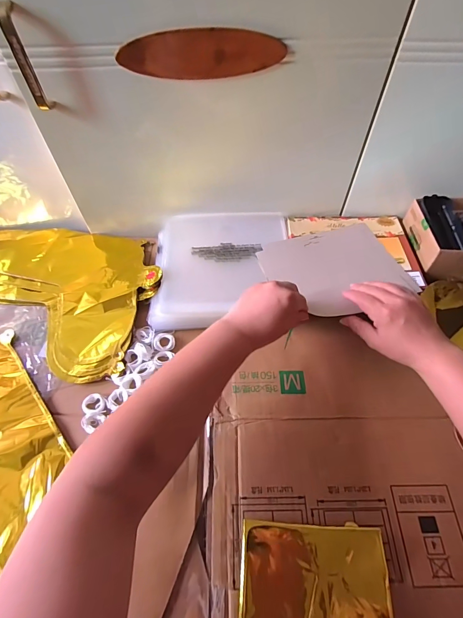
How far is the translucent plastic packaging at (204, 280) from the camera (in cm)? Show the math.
Endpoints: (158, 236), (287, 236)
Physical size ≈ 20.7 cm
Apparent size = 287 - 158 = 129 px
Focal length ≈ 330 px
Distance = focal length × physical size / apparent size = 330 × 20.7 / 129 = 53.0 cm
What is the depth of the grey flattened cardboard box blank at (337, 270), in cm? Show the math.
Endpoints: (256, 254), (419, 291)
Physical size ≈ 26.0 cm
Apparent size = √((419 - 256)² + (291 - 254)²) = 167 px
Distance = focal length × physical size / apparent size = 330 × 26.0 / 167 = 51.4 cm
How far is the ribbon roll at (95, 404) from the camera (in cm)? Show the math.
Endpoints: (81, 404), (106, 404)
Physical size ≈ 3.1 cm
Apparent size = 106 - 81 = 25 px
Distance = focal length × physical size / apparent size = 330 × 3.1 / 25 = 40.9 cm
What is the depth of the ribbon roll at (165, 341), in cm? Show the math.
Endpoints: (152, 342), (175, 342)
Physical size ≈ 3.3 cm
Apparent size = 175 - 152 = 23 px
Distance = focal length × physical size / apparent size = 330 × 3.3 / 23 = 47.3 cm
